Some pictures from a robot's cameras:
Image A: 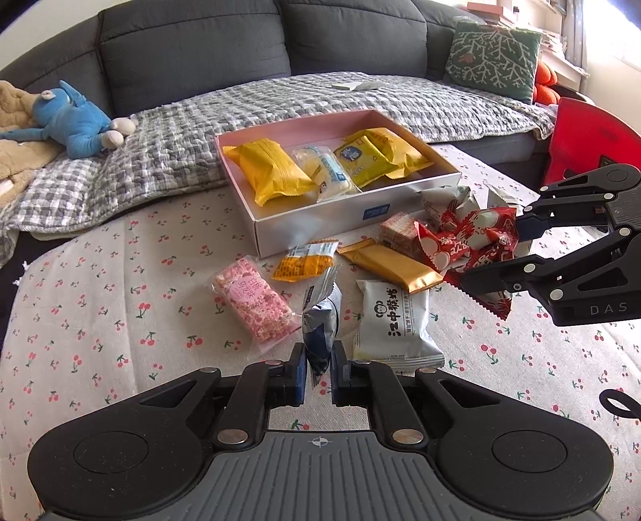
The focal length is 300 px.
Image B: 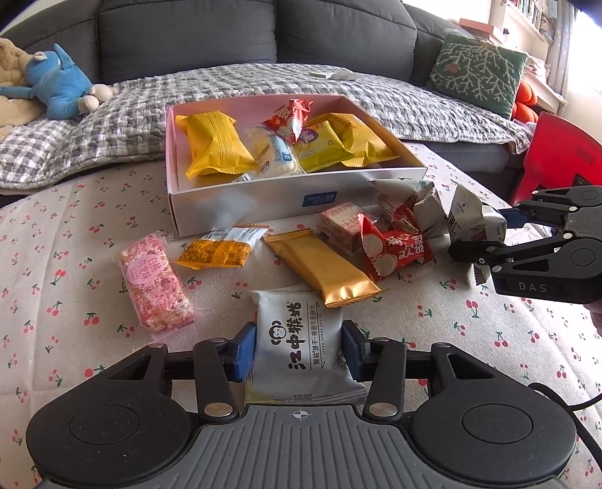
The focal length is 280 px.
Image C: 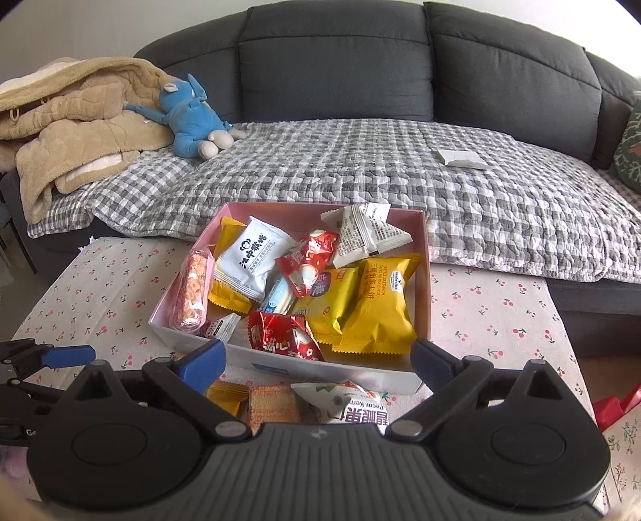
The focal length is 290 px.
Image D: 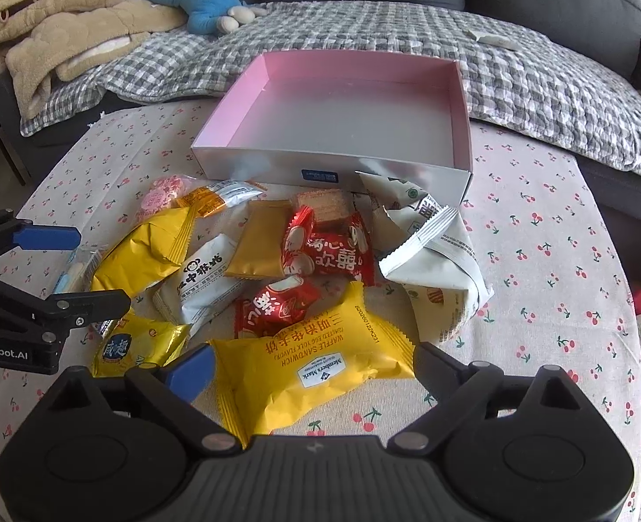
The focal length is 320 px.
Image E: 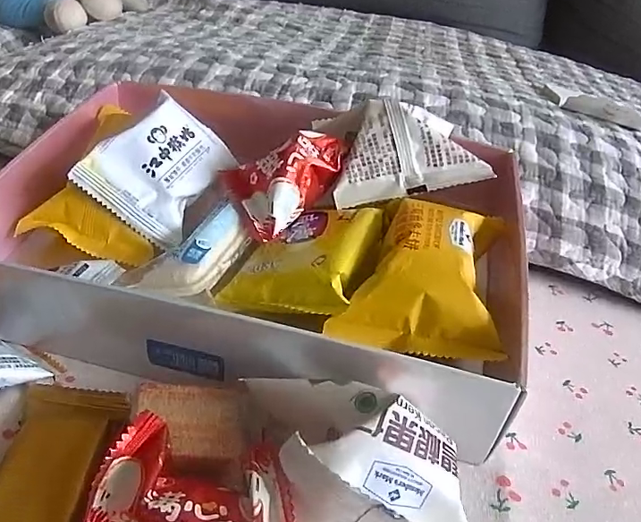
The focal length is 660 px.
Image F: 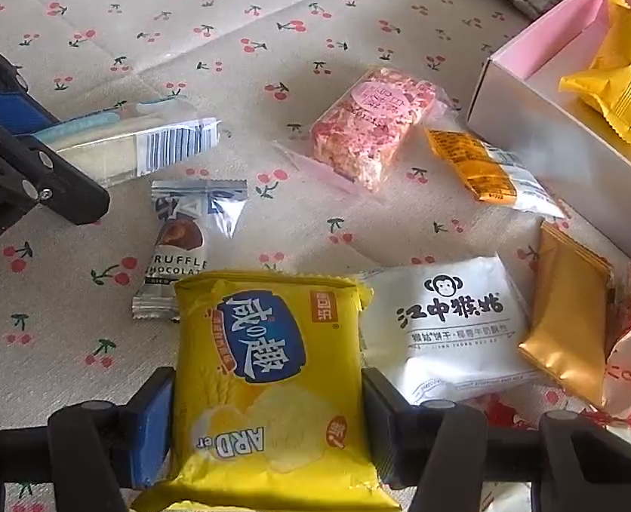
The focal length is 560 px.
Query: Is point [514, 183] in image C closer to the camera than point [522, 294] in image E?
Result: No.
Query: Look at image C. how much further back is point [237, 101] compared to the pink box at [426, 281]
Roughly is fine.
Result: 53 centimeters.
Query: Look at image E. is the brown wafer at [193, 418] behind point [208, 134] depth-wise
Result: No.
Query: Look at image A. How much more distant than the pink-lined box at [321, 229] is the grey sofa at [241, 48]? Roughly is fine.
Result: 39 centimeters.
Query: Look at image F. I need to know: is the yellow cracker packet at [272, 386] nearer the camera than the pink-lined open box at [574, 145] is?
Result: Yes.
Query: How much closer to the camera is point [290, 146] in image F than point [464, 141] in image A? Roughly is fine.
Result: 27 centimeters.
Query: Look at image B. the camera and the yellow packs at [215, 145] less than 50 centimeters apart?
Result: Yes.
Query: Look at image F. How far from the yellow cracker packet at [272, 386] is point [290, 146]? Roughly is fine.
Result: 15 centimeters.
